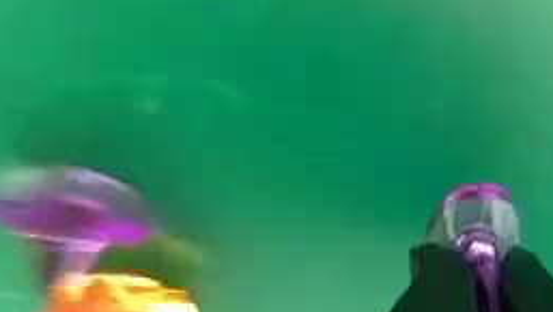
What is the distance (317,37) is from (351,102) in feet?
0.038

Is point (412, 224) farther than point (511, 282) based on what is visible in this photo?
Yes

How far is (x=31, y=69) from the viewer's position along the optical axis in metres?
0.109

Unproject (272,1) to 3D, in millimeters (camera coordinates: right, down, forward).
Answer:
(0, -23, 105)

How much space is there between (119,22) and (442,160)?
5.4 centimetres

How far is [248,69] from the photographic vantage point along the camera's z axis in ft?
0.358

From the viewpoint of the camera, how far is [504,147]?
0.113m

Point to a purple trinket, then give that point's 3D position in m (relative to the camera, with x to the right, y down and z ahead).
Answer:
(474, 224), at (0.031, 0.011, 0.105)

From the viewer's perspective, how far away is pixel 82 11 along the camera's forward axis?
0.349 ft

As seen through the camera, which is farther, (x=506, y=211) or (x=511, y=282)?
(x=506, y=211)

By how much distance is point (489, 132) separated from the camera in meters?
0.112

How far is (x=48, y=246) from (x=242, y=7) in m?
0.049

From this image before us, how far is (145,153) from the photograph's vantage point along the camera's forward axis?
0.114 meters

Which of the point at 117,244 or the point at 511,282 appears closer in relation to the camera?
the point at 511,282

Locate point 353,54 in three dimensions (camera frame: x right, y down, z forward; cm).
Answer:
(1.2, -1.6, 10.8)

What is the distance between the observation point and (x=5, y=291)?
0.399 ft

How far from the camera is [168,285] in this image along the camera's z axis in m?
0.120

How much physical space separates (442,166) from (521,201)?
1.6cm
